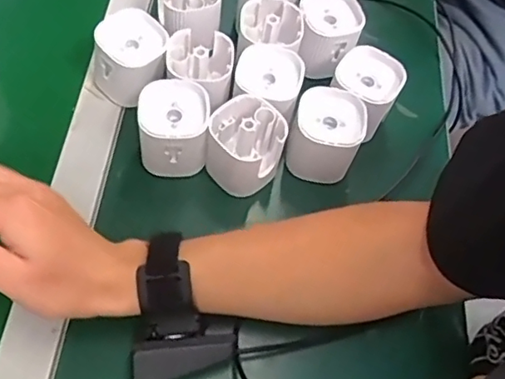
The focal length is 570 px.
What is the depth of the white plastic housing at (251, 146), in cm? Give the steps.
Edge pixels: (246, 94), (246, 197)
Physical size ≈ 8.4 cm
Size in pixels = 197 - 94 = 103 px
Depth = focal length * physical size / size in pixels = 570 * 8.4 / 103 = 46.5 cm
